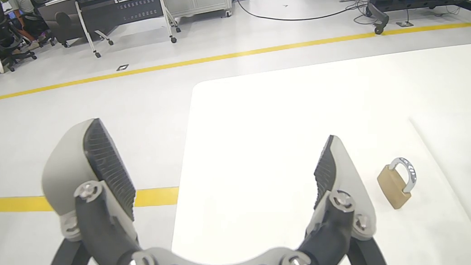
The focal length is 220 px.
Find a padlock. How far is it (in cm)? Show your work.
Pixel: (397, 182)
Edge pixels: (387, 165), (410, 197)
Size in the image = sqrt((410 - 387)**2 + (197 - 165)**2) = 39 px
Actual size ~ 4.3 cm
Distance = focal length * actual size / size in the image = 220 * 4.3 / 39 = 24.3 cm
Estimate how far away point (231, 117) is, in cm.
42.2
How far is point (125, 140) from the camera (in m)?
1.516
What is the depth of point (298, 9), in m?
2.696
